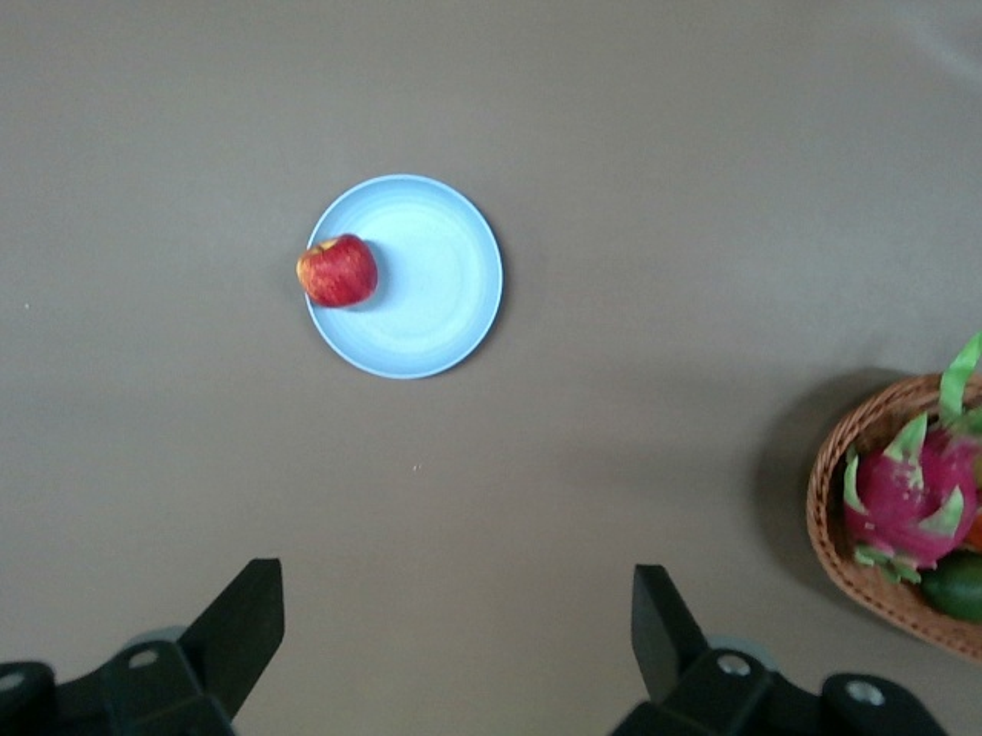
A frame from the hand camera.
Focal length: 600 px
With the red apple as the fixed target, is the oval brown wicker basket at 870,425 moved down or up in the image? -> up
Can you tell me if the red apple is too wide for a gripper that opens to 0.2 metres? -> No
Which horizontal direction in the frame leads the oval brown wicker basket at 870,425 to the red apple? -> left
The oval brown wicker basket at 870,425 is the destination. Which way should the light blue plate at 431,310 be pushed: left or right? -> right
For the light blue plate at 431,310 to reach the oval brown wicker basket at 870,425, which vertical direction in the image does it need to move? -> down
